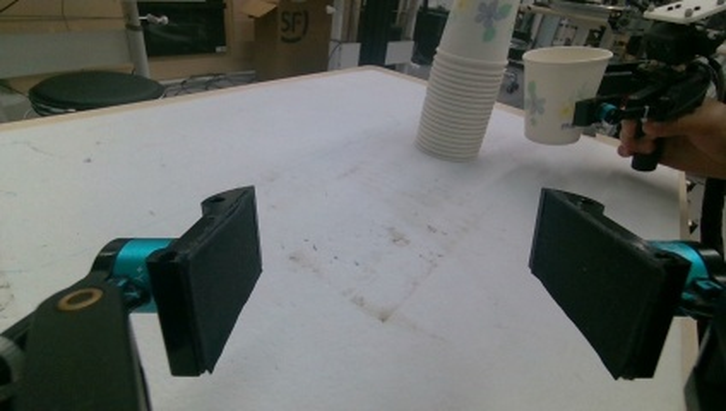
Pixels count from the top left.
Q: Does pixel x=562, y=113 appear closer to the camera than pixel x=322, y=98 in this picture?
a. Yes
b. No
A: a
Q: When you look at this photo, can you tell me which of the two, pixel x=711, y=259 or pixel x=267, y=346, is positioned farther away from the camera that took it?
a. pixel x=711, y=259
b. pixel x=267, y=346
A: b
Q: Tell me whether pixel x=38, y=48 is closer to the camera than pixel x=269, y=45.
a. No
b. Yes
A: b
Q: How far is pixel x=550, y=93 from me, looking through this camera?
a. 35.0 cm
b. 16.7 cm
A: a
